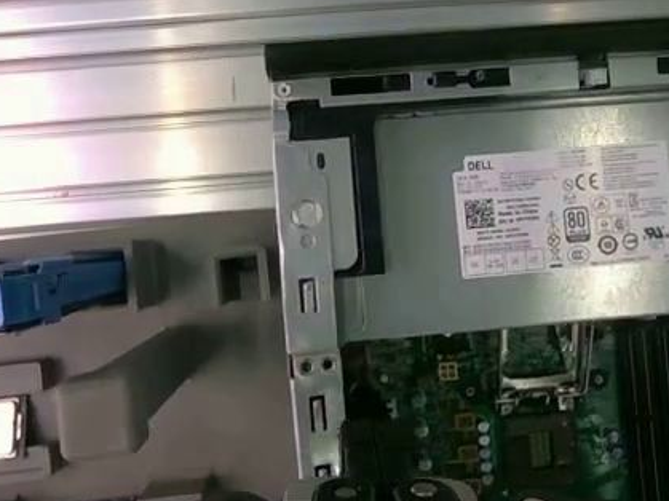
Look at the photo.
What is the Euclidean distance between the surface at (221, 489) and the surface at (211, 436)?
Roughly 3.1 centimeters.
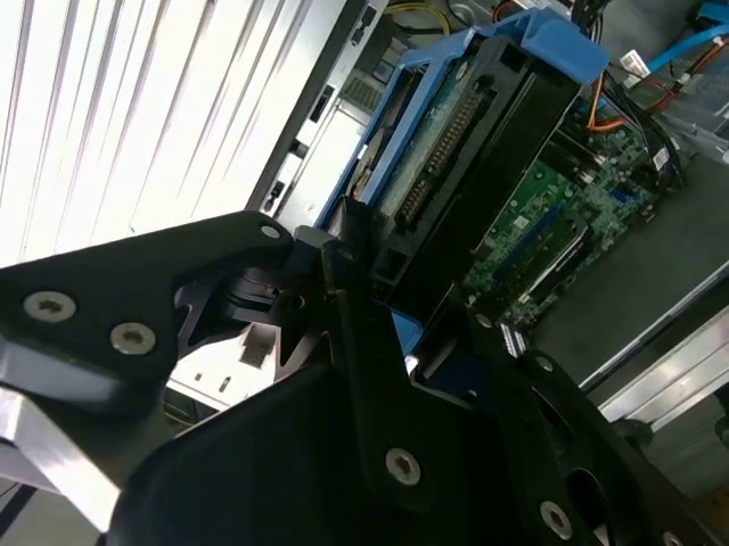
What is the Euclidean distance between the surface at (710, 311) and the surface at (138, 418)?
Roughly 42.0 centimeters.
